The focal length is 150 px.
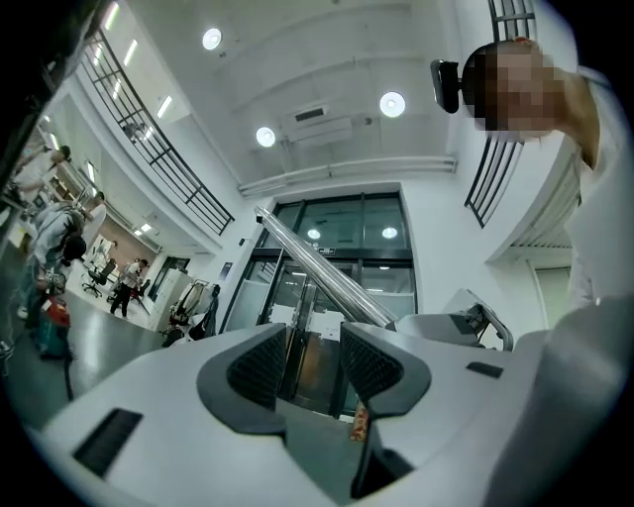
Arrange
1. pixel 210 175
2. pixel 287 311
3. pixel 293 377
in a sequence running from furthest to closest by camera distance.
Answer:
pixel 210 175
pixel 287 311
pixel 293 377

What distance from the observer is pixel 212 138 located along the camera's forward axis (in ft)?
11.013

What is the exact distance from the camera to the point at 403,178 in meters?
3.251

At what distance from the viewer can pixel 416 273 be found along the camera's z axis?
2.125m

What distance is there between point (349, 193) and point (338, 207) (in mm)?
497

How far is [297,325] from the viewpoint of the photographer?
2.415 metres

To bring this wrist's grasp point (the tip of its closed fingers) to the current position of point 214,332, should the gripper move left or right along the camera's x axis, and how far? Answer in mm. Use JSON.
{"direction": "left", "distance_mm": 1975}

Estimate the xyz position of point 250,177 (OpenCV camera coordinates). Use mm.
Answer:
(-2420, -2656, 4973)

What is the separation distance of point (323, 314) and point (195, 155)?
5.156 metres

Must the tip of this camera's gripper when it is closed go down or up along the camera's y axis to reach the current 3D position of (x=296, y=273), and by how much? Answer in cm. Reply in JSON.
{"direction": "down", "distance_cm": 45.2}

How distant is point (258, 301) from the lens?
2981mm

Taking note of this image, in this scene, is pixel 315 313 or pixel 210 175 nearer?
pixel 315 313

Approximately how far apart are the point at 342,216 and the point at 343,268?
1.575m

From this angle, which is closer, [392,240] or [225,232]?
[392,240]

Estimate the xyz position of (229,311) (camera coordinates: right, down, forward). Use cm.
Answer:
(-195.4, 140.7, 298.0)

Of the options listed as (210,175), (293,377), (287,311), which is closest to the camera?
(293,377)

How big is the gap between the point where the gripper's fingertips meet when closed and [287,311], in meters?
2.800

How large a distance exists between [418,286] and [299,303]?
6.588 feet

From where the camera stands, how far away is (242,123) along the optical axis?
3.675m

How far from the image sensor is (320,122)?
3.063 m

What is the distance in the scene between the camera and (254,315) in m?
2.813

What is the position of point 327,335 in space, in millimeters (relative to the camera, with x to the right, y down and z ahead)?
(185, 1364, 2183)

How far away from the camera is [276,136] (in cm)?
357.6

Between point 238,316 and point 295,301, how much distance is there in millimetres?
1430

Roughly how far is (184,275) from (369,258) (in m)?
4.607

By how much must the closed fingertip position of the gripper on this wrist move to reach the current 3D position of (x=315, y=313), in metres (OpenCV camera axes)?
(-0.011, 1.046, 2.341)
